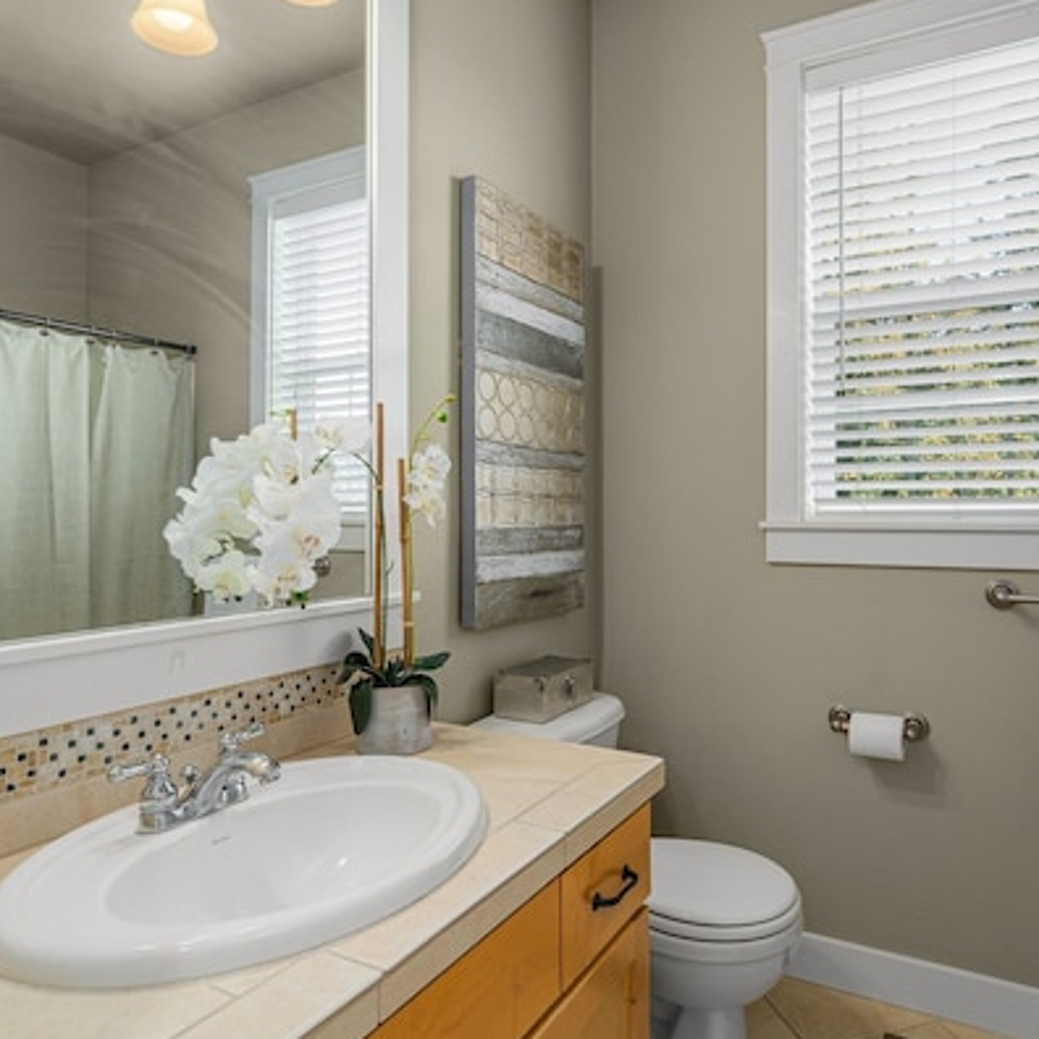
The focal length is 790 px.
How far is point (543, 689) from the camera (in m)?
1.78
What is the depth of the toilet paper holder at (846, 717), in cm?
187.4
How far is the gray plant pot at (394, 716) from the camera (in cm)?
129.8
